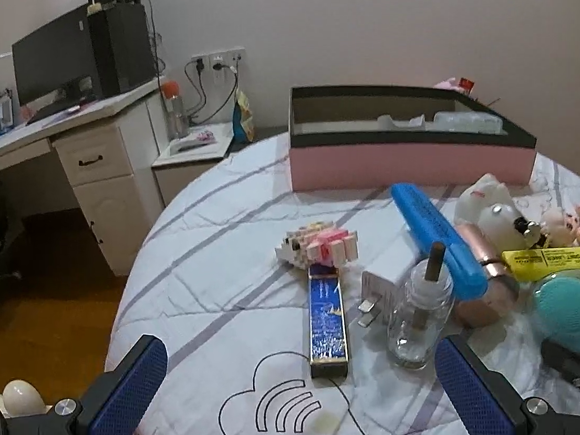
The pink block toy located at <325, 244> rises 1.1 inches from the table.
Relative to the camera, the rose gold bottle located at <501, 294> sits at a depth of 6.3 inches.
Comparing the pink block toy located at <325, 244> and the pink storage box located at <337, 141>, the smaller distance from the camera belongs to the pink block toy.
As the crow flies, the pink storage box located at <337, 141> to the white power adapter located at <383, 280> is 6.4 inches.
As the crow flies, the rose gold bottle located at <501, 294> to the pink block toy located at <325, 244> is 4.5 inches.
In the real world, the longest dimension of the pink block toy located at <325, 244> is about 2.1 inches.
